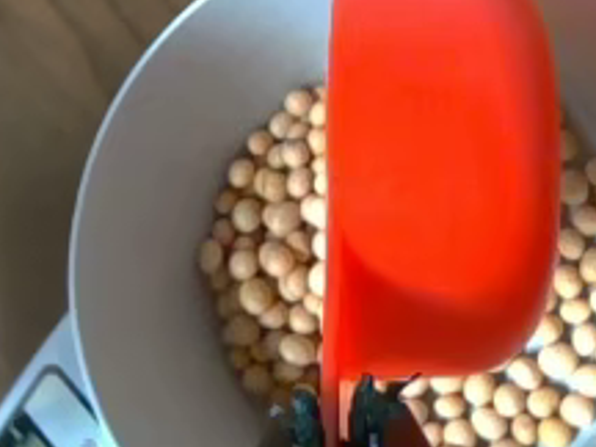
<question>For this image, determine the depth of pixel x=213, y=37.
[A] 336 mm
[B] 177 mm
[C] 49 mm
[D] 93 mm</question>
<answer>B</answer>
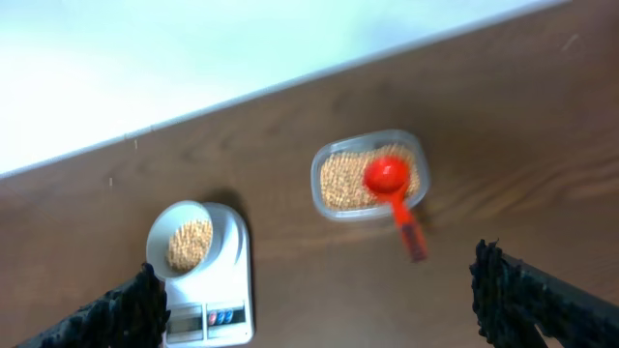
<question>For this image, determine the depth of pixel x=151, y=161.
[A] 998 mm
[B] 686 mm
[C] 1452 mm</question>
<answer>B</answer>
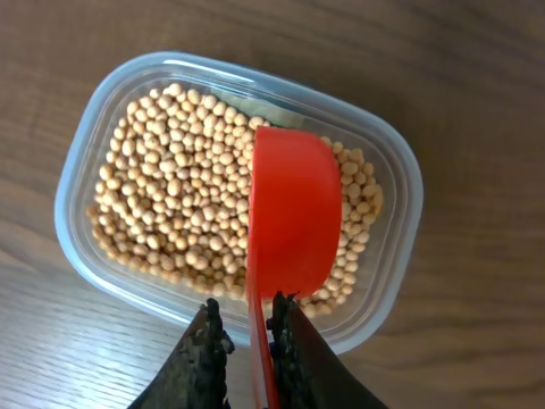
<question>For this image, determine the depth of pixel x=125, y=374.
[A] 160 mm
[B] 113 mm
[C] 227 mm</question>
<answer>C</answer>
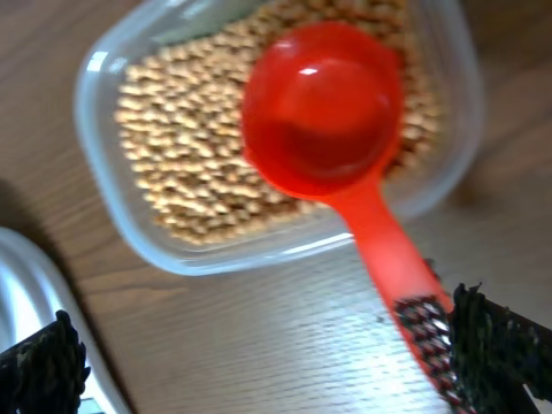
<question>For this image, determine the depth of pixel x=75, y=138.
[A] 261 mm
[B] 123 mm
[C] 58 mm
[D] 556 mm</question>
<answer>A</answer>
